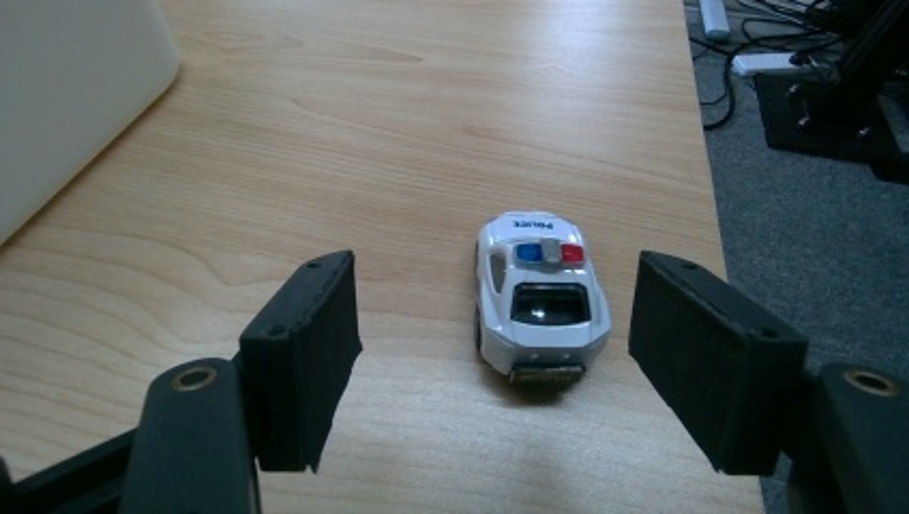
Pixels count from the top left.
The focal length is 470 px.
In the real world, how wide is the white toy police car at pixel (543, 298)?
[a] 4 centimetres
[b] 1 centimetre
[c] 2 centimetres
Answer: [a] 4 centimetres
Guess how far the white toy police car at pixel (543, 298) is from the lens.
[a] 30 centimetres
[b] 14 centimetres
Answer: [b] 14 centimetres
